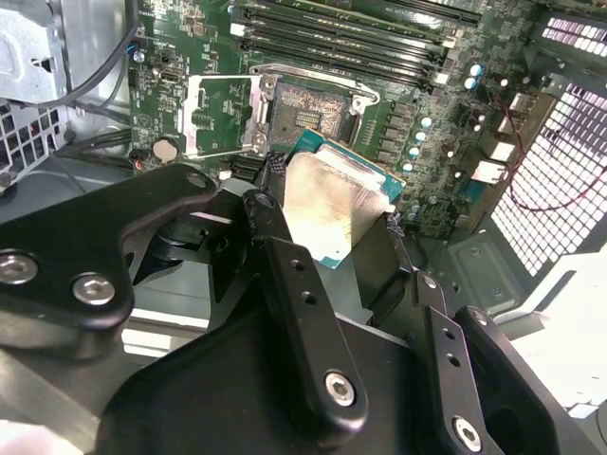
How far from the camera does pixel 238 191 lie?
120mm

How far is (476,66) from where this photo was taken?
0.271m

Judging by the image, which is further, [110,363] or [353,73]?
[353,73]

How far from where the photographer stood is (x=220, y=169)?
32.9 cm

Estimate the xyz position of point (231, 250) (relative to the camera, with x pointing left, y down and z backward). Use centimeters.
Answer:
(2.0, 0.7, -10.9)

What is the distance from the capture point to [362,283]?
0.140 metres

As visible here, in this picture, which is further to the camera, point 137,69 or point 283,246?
point 137,69

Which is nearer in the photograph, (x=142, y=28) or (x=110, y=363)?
(x=110, y=363)

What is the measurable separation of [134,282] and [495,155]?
28.3cm

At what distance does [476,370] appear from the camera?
101 mm

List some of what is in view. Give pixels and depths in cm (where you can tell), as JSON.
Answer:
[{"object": "thin wire lever", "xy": [224, 153]}, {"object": "cpu cover", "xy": [219, 116], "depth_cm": 30.6}]

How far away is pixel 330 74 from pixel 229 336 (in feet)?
0.835

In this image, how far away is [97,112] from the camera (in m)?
0.320

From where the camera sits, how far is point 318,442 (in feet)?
0.192

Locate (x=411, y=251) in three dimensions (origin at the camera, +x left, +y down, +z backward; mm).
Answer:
(-100, 24, -344)

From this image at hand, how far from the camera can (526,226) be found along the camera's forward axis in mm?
267

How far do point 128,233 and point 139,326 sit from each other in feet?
0.579

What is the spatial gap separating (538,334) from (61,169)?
392 millimetres
